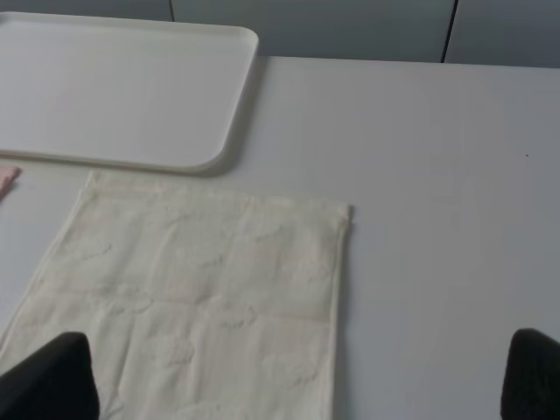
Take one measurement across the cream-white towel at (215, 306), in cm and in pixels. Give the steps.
True span ≈ 25.1 cm
Edge pixels: (29, 289), (336, 317)
Span in the image = √((336 − 29)² + (317 − 289)²) = 308 px
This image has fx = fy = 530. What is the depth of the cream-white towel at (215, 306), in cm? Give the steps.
Distance = focal length × true span ÷ span in the image = 530 × 25.1 ÷ 308 = 43.2 cm
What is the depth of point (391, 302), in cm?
42.5
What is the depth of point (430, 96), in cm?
60.7
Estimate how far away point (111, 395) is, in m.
0.376
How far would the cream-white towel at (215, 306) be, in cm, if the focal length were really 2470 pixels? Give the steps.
Distance = focal length × true span ÷ span in the image = 2470 × 25.1 ÷ 308 = 201.3 cm
